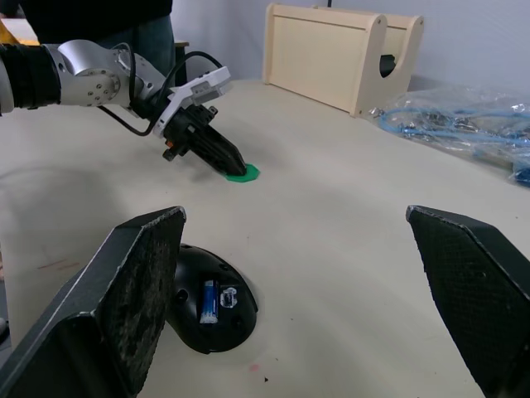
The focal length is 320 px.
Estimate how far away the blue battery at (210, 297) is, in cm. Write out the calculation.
Actual size ~ 3.1 cm
Endpoints: (208, 323), (213, 280)
Size in pixels = sqrt((213 - 208)**2 + (323 - 280)**2) = 43 px
Distance from the camera = focal length * actual size / size in pixels = 320 * 3.1 / 43 = 23.1 cm
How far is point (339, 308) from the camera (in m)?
0.244
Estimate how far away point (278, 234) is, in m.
0.317
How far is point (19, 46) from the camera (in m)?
0.304
